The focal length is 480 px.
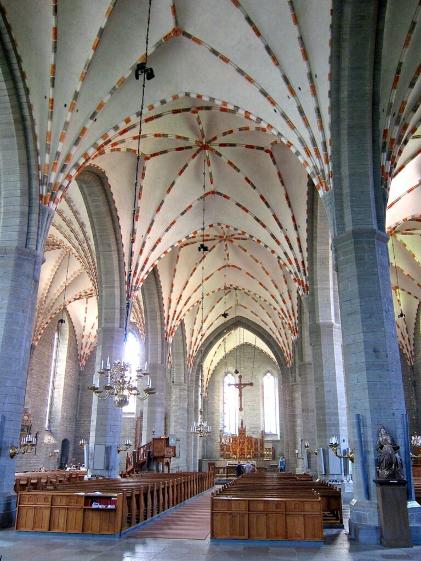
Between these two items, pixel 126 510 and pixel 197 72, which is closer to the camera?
pixel 126 510

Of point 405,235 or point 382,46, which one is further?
point 405,235

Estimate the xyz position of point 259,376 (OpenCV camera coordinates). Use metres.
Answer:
(3.99, 7.82, 39.19)

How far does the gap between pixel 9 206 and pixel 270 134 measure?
891 centimetres

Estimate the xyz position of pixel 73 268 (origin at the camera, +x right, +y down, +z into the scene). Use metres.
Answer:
(-6.98, -0.63, 24.62)

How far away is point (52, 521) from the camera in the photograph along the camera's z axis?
927 cm

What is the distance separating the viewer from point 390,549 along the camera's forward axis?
311 inches

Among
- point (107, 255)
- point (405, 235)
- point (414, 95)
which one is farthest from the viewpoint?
point (405, 235)

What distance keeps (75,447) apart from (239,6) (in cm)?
2708

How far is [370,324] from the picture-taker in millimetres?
9648

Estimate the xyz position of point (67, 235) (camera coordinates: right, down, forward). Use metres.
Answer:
(-5.77, -1.81, 19.50)

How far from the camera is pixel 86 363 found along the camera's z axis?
31.9 meters

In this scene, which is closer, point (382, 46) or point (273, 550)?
point (273, 550)

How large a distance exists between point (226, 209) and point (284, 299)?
6.70m

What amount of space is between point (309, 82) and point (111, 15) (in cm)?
521

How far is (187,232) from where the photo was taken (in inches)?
832

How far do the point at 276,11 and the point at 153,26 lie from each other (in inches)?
128

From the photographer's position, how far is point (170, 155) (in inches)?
703

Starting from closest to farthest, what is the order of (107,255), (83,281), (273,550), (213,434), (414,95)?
(273,550) → (414,95) → (107,255) → (83,281) → (213,434)

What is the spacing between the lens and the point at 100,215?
17453mm

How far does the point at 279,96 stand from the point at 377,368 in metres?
7.77

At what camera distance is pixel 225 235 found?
2367 centimetres

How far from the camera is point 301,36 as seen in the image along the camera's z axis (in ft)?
37.7
